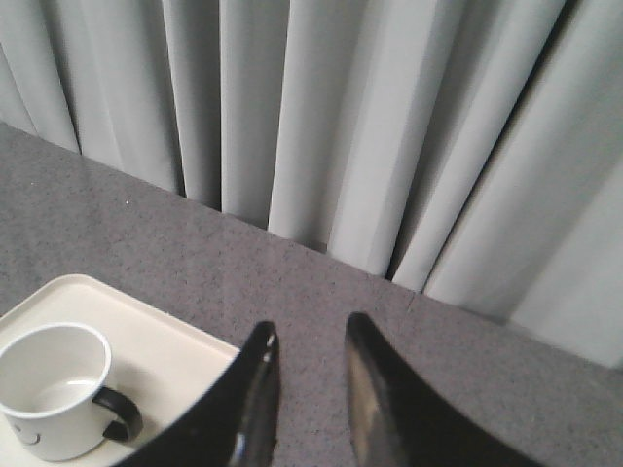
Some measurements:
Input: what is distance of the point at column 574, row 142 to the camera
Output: approx. 47.4 cm
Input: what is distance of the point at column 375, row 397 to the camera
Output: approx. 7.9 cm
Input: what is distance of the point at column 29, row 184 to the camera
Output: approx. 72.3 cm
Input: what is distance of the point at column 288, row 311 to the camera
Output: approx. 58.9 cm
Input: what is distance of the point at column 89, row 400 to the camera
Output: approx. 38.3 cm
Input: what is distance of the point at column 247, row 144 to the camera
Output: approx. 66.0 cm
